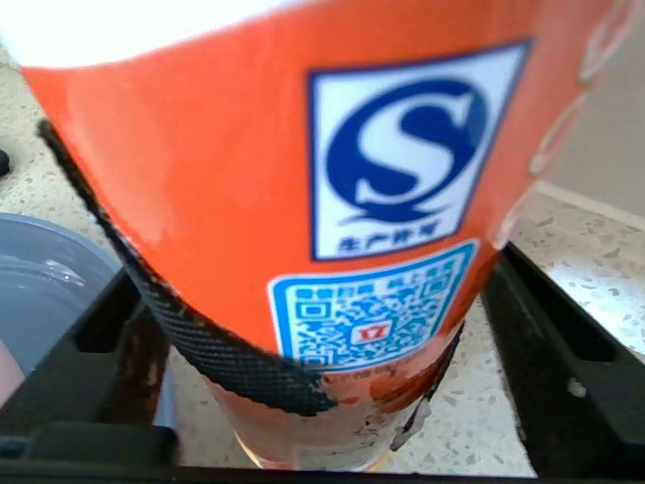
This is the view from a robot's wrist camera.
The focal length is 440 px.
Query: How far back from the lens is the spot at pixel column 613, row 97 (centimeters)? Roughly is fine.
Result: 13 centimeters from the camera.
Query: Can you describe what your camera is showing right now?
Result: A bottle with an orange label sits between dark gripper fingers above a pale speckled surface, with part of a grey-blue round object at the left.
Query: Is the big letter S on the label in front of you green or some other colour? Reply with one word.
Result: Blue
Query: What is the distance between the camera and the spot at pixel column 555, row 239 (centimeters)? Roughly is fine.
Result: It's roughly 18 centimeters from the lens.
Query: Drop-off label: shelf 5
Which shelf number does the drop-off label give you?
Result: The drop-off label gives shelf 5.
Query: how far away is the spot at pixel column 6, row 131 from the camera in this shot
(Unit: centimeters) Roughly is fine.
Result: Approximately 24 centimeters.
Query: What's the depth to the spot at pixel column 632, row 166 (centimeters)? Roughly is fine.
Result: 14 centimeters from the camera.
